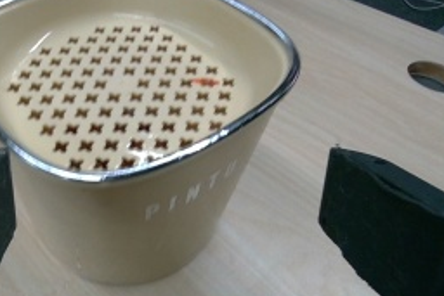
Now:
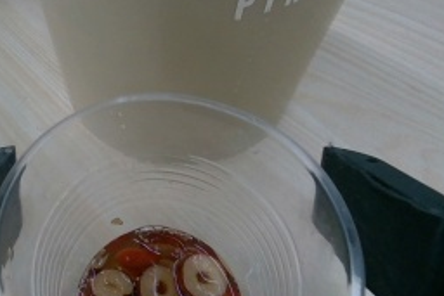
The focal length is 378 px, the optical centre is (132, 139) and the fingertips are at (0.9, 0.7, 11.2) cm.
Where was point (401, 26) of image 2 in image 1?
[319, 140]
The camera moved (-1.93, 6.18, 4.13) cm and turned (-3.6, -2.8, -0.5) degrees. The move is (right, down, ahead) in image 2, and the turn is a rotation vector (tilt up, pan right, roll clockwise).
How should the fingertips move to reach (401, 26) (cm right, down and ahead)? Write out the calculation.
In image 1: (319, 140)
Lens distortion: small
Corrected for the turn = (319, 140) rotated by (3.6, 2.8, 0.5) degrees = (343, 118)
Shift in y = 118 − 26 = 92 px
Pixels from centre = 118 − 139 = -21 px
Depth = (focal length × move down − pixels from centre × move ahead) / shift = (378 × 6.18 − (-21) × 4.13) / 92 = (2336.04 − (-86.73)) / 92 = 2422.77 / 92 = 26.3 cm
Right of the camera ≈ 18.9 cm
Down from the camera ≈ -8.0 cm
From the fingertips = (right, down, depth) − fingertips = (18.9, -8.0, 26.3) − (0.9, 0.7, 11.2) = (18.0, -8.7, 15.1) cm
Between the fingers? no
